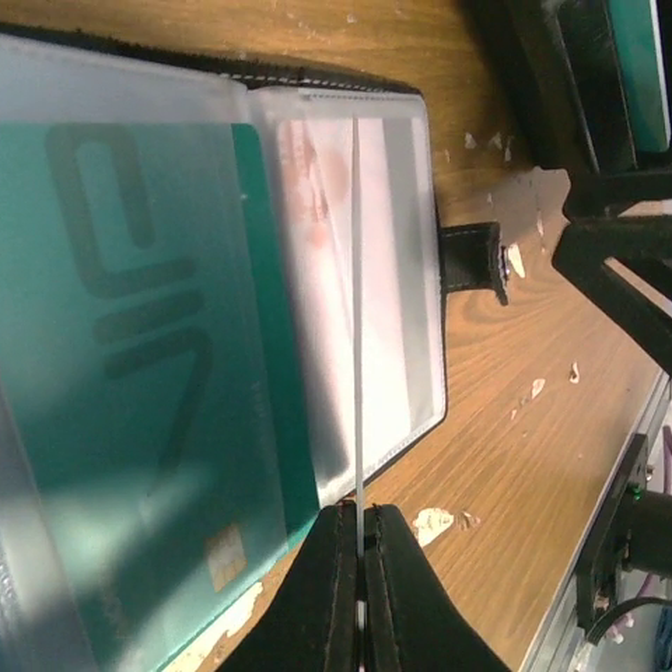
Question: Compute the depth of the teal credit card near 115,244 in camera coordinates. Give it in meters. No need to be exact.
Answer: About 0.08m from the camera.

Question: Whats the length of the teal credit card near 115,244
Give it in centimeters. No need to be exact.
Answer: I make the teal credit card near 115,244 about 8cm.

